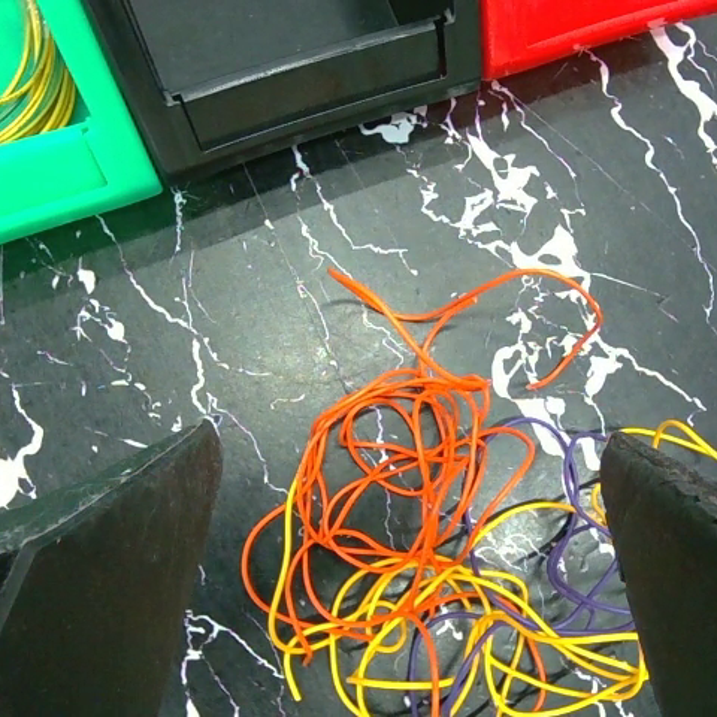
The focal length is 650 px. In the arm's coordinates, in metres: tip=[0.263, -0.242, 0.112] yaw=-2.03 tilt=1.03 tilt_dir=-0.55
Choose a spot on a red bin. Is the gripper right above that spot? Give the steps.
Red bin: pixel (539, 30)
Going straight down, the gripper lands at: (370, 449)
Error right in the picture ≈ 0.056 m
Error up in the picture ≈ 0.149 m
Picture right, in the arm's axes = (cos(yaw), sin(yaw)) = (cos(-2.03), sin(-2.03)) = (-0.443, -0.896)
Picture up, in the arm's axes = (-sin(yaw), cos(yaw)) = (0.896, -0.443)
Move = error right × picture right + error up × picture up = 0.056 × (-0.443, -0.896) + 0.149 × (0.896, -0.443) = (0.109, -0.116) m
Target = tip + move = (0.263, -0.242) + (0.109, -0.116) = (0.372, -0.358) m
Length of the move = √(0.109² + (-0.116)²) = 0.159 m
Lined up (within 0.02 m)? 0.159 ≥ 0.02, so no
